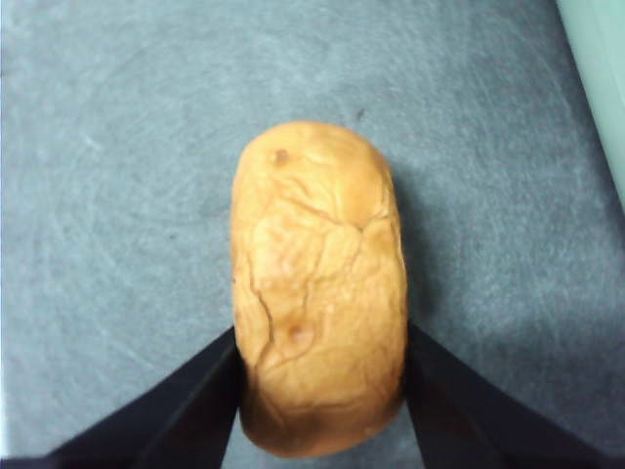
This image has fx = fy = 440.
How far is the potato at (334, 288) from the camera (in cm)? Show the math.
Physical span ~ 4.2 cm
Edge pixels: (231, 291), (406, 286)
Span in the image = sqrt((406 - 231)**2 + (291 - 286)**2) = 175 px
Distance from the camera = focal length * physical span / span in the image = 440 * 4.2 / 175 = 10.6 cm
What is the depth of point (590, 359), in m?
0.14
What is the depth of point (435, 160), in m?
0.16
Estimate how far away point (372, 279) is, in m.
0.10
